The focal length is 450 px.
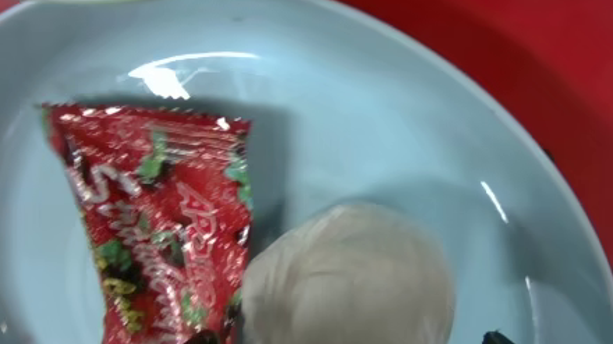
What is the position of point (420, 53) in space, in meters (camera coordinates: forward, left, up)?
(0.078, -0.020, 0.021)

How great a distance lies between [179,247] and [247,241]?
1.9 centimetres

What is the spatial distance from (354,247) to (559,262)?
0.044m

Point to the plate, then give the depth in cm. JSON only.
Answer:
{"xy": [521, 160], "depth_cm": 8.2}

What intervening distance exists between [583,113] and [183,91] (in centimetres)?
8.9

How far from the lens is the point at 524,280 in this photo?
98 millimetres

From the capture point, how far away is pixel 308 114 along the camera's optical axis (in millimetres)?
101

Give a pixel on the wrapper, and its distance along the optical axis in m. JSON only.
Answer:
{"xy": [159, 237], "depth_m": 0.116}

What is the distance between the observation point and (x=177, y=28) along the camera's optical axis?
102 millimetres

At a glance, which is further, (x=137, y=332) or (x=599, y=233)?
(x=137, y=332)

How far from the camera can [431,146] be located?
0.093 meters

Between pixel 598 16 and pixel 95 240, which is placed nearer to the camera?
pixel 598 16

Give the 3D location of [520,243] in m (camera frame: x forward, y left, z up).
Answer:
(0.094, -0.047, -0.016)

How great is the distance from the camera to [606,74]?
8.6 centimetres

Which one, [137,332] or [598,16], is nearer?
[598,16]

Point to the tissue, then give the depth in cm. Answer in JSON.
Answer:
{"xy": [347, 307], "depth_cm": 10.0}

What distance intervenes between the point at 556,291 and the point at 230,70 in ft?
0.286

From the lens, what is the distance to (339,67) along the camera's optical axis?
0.307ft

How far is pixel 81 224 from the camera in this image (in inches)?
5.10

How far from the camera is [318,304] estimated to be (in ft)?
0.333
